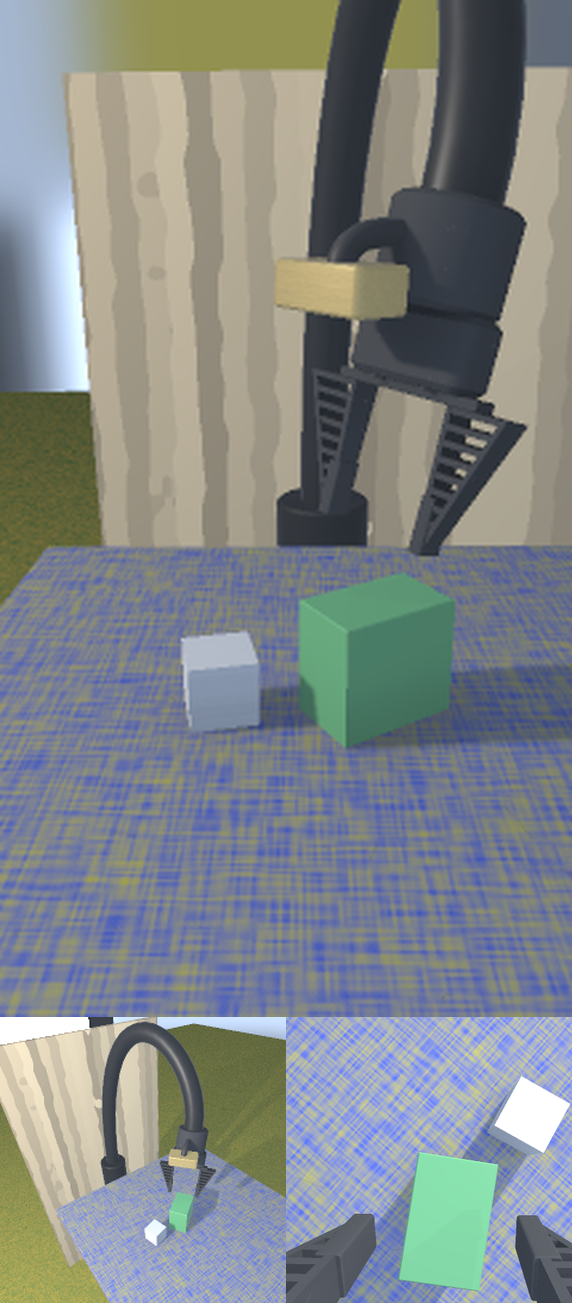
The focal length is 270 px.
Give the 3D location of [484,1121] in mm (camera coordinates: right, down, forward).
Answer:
(48, -33, 230)

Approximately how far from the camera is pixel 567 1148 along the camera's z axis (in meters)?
0.224

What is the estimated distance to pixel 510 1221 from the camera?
226 millimetres

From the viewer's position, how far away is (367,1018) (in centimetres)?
24.0

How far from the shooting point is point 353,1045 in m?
0.240

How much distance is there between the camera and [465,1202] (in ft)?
0.519

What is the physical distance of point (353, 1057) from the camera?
0.240 metres

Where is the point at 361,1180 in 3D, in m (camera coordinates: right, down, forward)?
(-0.056, 0.017, 0.237)

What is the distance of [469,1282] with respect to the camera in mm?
157

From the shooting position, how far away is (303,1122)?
0.242m

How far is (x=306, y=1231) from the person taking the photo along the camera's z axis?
0.787 ft
